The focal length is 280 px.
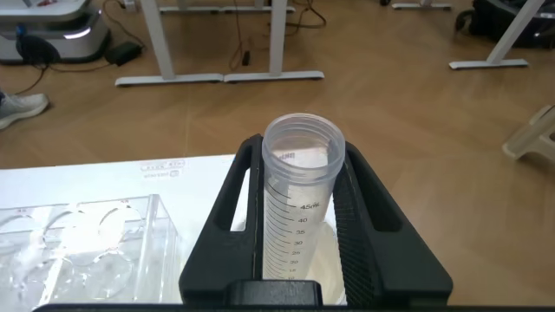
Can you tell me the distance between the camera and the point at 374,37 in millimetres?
2062

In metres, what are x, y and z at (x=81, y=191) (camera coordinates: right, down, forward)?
(-0.210, 0.035, 0.302)

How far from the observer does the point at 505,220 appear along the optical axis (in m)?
1.127

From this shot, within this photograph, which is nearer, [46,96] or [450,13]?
[46,96]

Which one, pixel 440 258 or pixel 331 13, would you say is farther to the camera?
pixel 331 13

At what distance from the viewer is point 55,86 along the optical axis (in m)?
1.539

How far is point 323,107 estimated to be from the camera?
1.528 meters

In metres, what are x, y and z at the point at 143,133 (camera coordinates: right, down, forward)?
(-0.630, -0.121, 1.343)

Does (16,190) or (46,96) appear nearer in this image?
(16,190)

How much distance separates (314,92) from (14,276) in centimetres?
154.8

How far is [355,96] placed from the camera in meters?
1.603

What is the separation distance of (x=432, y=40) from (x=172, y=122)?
76.83 inches

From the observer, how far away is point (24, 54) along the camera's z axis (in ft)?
5.153

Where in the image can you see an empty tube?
(298, 204)

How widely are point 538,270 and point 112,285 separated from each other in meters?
1.368

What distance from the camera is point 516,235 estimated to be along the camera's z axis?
1086mm

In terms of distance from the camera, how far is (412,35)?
2.120 m

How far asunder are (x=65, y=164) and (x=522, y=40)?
9.965 ft
